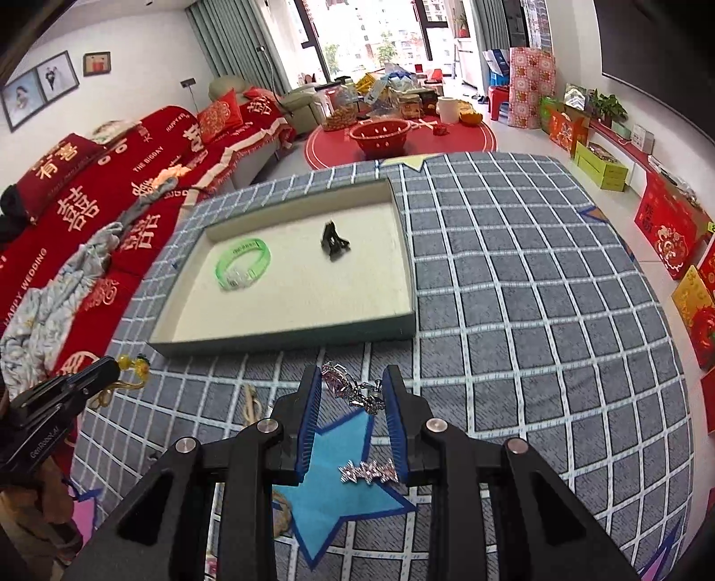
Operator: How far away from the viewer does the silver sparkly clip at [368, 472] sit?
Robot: 16.1 cm
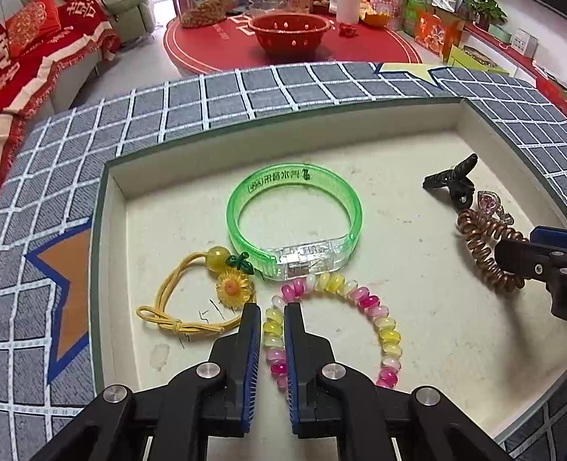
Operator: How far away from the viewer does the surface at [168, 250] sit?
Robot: 16.5 cm
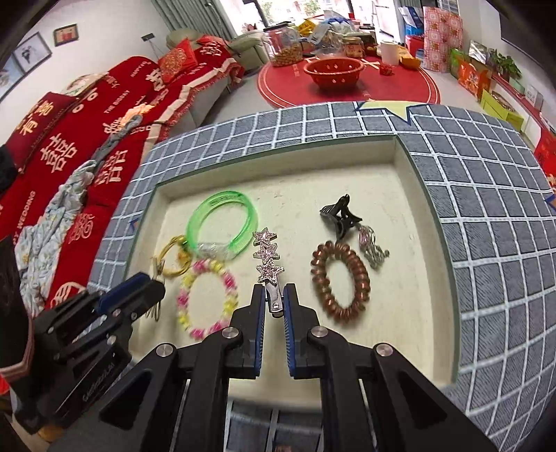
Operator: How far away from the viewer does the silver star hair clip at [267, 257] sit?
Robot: 14.3 cm
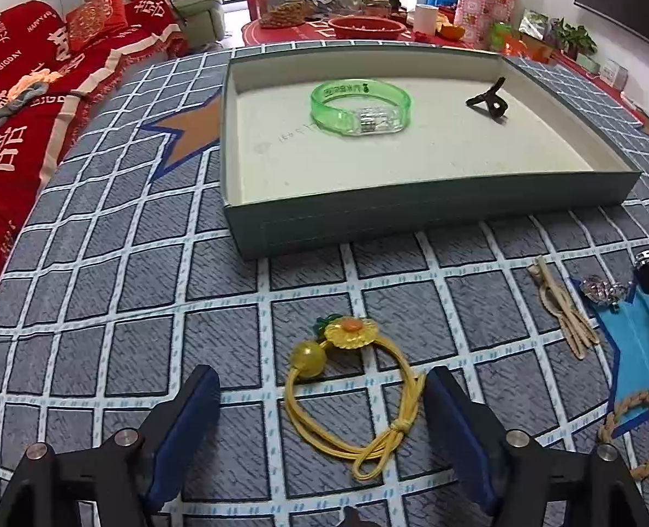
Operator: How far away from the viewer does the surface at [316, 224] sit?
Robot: 14.6 cm
